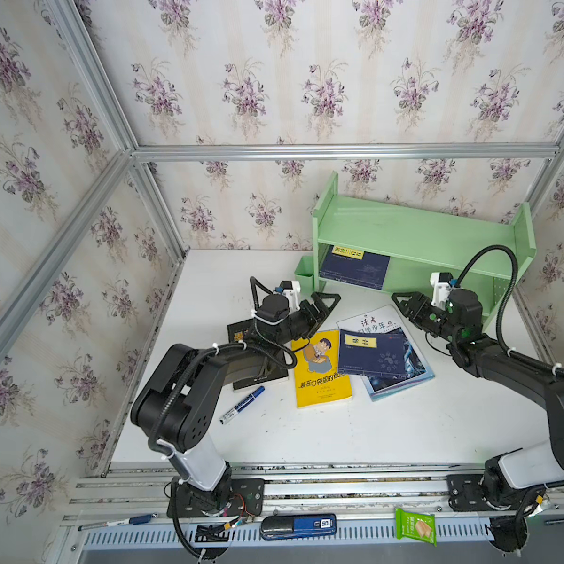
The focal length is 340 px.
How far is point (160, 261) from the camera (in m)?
1.156
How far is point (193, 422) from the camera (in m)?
0.458
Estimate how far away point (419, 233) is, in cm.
90.9
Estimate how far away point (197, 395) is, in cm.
47.5
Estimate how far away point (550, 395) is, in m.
0.469
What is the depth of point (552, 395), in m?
0.468
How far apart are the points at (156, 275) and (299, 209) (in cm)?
51.8
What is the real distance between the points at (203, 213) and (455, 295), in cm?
88.5
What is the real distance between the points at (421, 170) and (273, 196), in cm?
48.3
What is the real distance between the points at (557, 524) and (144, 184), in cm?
133.1
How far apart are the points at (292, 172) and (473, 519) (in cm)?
101.4
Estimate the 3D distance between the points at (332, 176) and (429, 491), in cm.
79.8
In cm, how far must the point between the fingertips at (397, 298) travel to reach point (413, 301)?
8.6
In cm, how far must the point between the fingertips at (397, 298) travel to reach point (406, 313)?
8.8
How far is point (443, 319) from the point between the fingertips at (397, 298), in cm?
14.6
